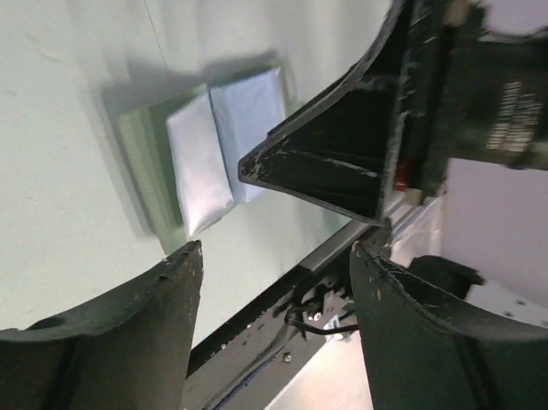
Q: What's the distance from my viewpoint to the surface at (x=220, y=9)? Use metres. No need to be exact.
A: 0.28 m
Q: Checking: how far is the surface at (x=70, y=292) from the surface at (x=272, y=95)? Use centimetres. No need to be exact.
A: 21 cm
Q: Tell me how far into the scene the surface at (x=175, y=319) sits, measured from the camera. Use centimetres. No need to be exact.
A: 11 cm
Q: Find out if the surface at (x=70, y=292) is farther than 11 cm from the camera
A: yes
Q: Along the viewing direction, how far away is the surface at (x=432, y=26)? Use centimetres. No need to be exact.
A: 14 cm
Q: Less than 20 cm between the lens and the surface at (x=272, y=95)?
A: no
